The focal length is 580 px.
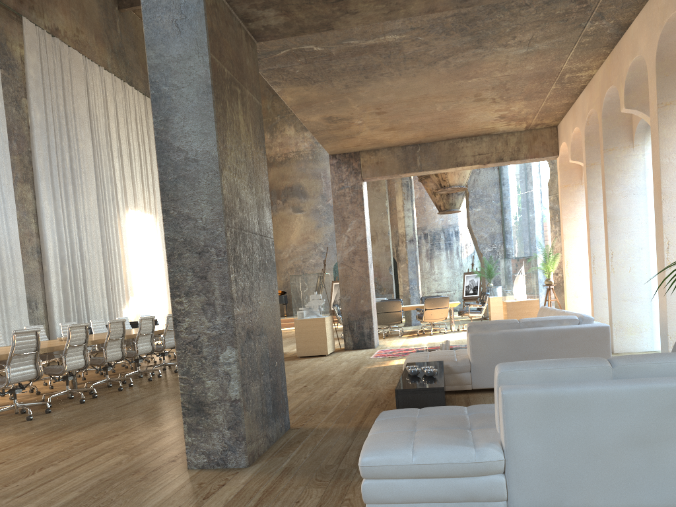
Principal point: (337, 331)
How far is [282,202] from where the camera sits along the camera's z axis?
2531 centimetres

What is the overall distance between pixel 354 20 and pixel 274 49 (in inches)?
81.5

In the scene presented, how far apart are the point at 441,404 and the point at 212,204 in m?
2.18

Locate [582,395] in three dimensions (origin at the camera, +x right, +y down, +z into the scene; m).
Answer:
(1.10, 0.28, 2.61)

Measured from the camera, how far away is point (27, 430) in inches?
232

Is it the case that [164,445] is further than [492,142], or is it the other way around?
[492,142]

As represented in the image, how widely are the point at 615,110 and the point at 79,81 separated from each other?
14.9 meters

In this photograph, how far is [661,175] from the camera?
594 centimetres

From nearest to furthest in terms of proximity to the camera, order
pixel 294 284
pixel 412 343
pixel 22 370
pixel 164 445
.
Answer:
pixel 164 445
pixel 22 370
pixel 412 343
pixel 294 284

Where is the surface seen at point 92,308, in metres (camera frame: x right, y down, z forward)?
(-7.00, -0.66, 16.52)

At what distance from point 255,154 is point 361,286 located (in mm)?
6974

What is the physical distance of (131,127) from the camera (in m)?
19.4

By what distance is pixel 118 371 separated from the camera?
1114 cm

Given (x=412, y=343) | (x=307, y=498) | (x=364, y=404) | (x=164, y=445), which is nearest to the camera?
(x=307, y=498)

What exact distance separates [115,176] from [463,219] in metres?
13.8

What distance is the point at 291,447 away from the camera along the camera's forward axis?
4.37 meters

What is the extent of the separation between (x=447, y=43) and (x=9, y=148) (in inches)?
464

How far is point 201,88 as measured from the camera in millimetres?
3796

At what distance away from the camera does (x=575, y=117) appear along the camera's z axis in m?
9.21

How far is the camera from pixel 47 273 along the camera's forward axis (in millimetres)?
14795

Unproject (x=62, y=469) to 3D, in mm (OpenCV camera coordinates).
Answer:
(-2036, 1017, 4285)

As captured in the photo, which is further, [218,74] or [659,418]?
[218,74]

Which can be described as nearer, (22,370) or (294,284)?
(22,370)
